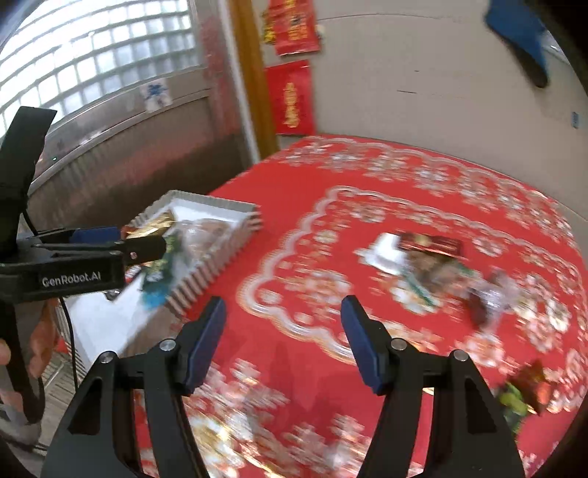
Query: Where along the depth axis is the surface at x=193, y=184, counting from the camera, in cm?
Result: Around 63.7 cm
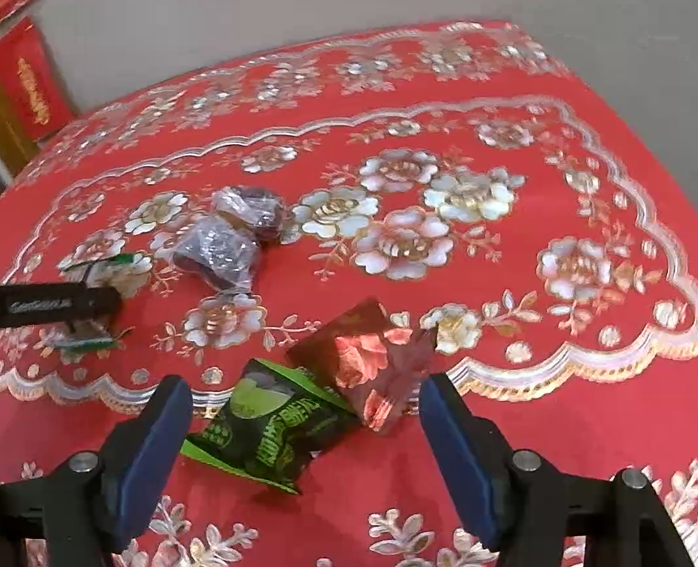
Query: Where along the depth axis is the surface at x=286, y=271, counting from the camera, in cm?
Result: Around 23.7 cm
